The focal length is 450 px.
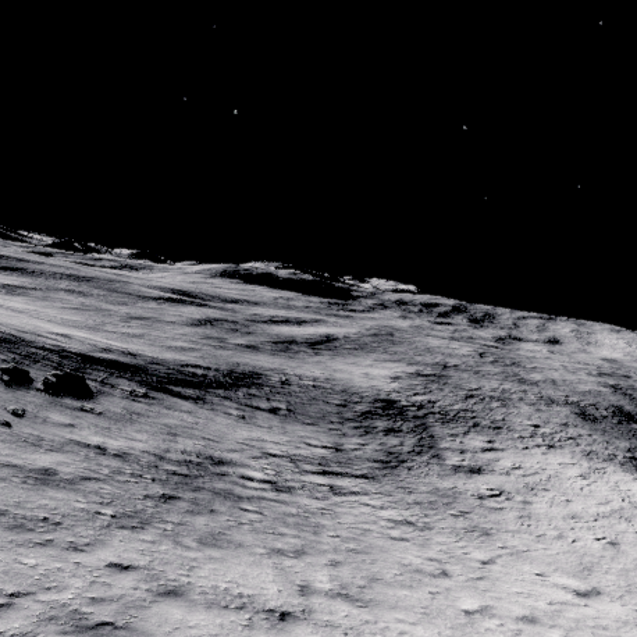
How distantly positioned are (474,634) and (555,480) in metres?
22.3

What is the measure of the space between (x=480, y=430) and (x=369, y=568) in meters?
28.8

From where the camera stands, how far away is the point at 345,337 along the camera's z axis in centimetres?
7873

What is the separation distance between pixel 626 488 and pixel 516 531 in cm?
1417

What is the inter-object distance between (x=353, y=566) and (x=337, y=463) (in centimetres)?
1218

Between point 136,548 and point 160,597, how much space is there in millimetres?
1840

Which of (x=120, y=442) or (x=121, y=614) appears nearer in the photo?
(x=121, y=614)

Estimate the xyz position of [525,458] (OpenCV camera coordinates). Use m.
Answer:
(14.87, 10.33, 32.37)

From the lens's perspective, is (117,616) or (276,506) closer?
(117,616)

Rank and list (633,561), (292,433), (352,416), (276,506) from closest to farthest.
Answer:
1. (276,506)
2. (633,561)
3. (292,433)
4. (352,416)

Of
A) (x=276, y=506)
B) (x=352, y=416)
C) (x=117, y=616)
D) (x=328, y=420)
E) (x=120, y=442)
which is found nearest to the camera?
(x=117, y=616)

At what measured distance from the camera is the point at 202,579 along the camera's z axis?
27.9 ft

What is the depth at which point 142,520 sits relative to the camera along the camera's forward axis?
10.4 m

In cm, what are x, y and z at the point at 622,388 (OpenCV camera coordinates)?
(4513, 1101, 6862)

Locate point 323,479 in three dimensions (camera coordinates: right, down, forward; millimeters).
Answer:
(200, 7840, 20832)

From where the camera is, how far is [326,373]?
49380 mm

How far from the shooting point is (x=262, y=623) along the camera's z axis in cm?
763

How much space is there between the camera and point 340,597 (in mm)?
9774

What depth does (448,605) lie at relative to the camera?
35.8ft

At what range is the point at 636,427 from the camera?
1953 inches

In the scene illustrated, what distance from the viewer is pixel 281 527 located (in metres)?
13.2

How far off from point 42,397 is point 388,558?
15276 mm
